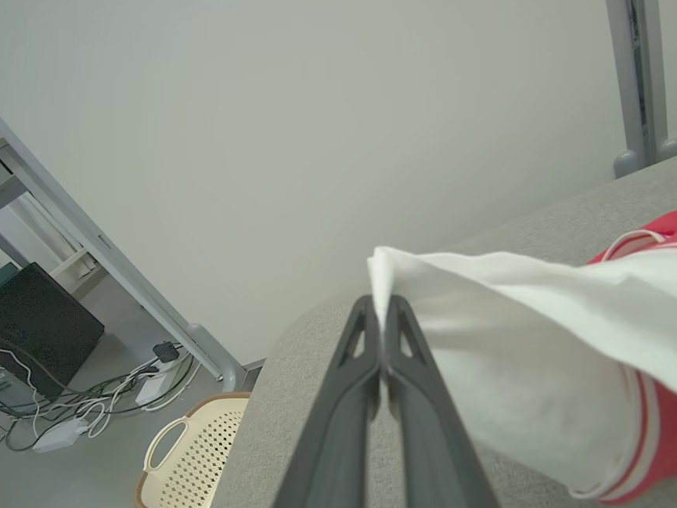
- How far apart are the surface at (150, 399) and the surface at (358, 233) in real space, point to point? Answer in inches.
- 37.2 in.
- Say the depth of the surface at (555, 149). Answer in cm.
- 62.4 cm.
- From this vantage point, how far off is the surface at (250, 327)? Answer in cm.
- 94.2 cm.
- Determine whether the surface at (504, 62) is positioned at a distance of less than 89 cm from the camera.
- Yes.
